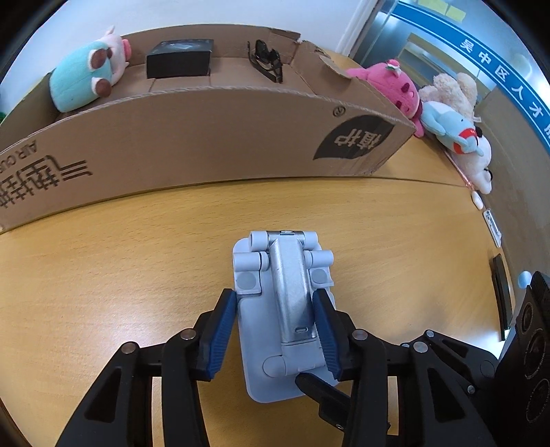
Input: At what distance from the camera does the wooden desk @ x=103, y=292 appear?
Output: It's 10.6 cm away.
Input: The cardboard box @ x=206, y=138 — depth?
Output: Roughly 11.6 cm.
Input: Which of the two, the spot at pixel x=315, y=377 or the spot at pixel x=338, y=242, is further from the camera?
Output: I think the spot at pixel x=338, y=242.
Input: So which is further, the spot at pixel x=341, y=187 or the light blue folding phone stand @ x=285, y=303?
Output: The spot at pixel x=341, y=187 is farther.
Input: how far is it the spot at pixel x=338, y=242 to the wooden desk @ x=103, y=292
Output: Looks like 18.7 cm.
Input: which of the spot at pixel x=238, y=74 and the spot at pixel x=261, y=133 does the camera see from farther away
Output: The spot at pixel x=238, y=74.
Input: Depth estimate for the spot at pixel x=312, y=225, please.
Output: The spot at pixel x=312, y=225 sits about 17.3 cm away.
